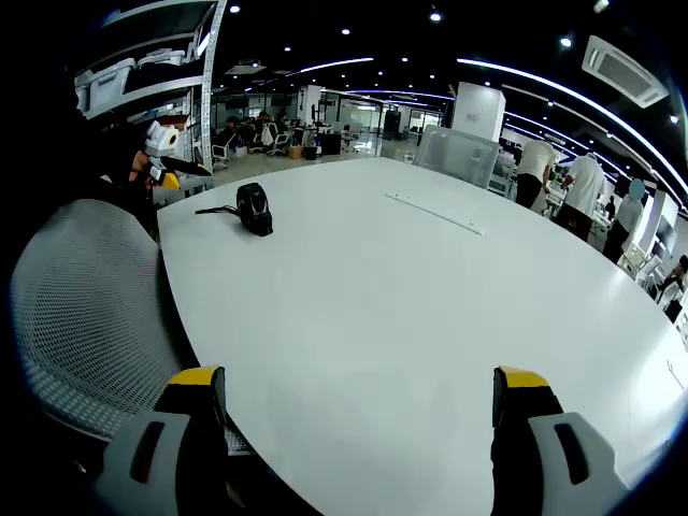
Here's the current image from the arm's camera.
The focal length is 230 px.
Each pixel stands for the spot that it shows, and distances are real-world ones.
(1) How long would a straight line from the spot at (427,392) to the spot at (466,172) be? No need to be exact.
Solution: 119 centimetres
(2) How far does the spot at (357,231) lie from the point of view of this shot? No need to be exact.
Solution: 45 centimetres
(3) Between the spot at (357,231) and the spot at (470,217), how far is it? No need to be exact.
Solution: 37 centimetres
